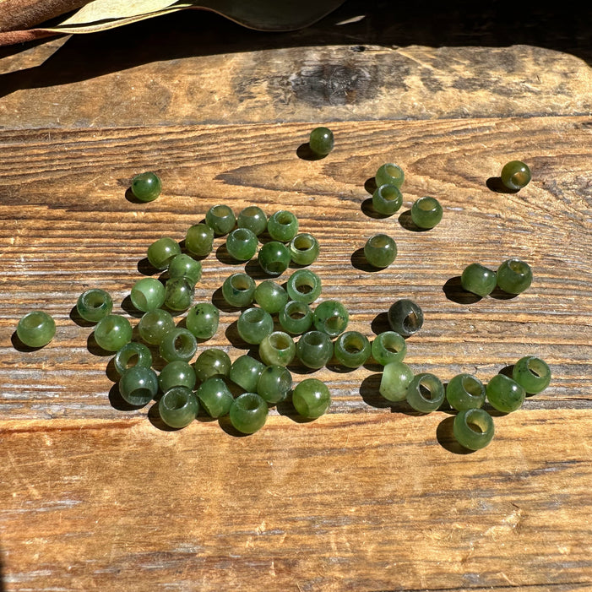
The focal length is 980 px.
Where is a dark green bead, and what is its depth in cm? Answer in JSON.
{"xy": [473, 428], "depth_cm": 22.9}
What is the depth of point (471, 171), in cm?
29.6
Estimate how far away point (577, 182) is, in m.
0.294
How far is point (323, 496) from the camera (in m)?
0.221
